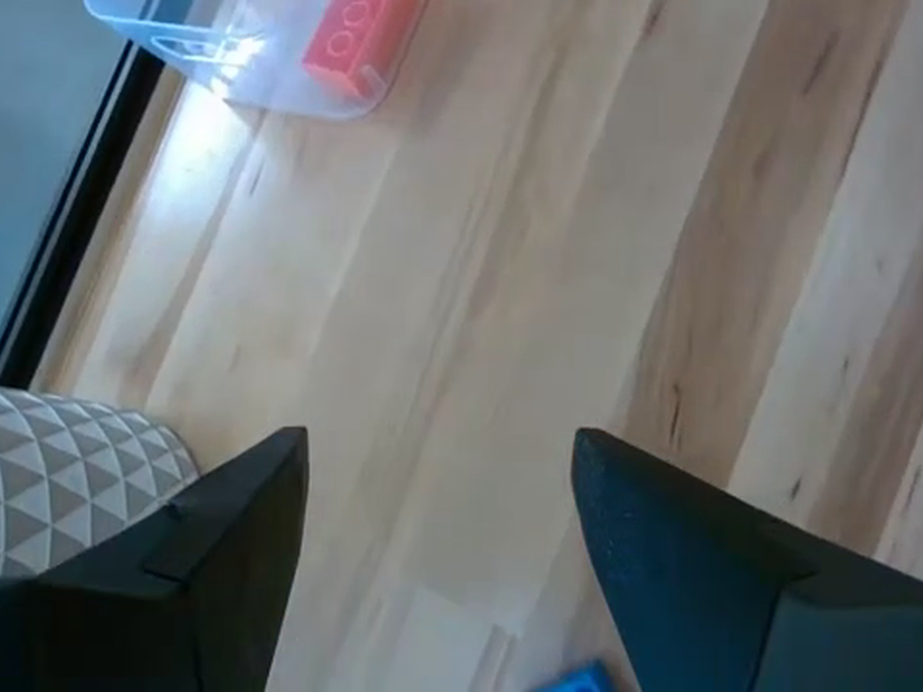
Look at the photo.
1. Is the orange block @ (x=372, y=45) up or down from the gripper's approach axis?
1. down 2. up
2.
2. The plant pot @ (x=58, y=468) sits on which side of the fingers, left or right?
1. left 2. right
1.
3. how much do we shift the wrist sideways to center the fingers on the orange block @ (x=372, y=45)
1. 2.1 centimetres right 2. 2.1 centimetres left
2.
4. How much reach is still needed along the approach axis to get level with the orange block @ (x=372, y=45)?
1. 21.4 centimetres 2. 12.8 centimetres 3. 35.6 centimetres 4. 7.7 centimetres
1.
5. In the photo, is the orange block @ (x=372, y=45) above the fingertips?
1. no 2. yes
2.
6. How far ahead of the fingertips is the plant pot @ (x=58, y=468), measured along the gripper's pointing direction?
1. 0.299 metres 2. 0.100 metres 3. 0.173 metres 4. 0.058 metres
2.
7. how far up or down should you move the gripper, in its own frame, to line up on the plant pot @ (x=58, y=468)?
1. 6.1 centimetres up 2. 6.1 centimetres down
2.
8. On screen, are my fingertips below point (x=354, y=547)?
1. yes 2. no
2.
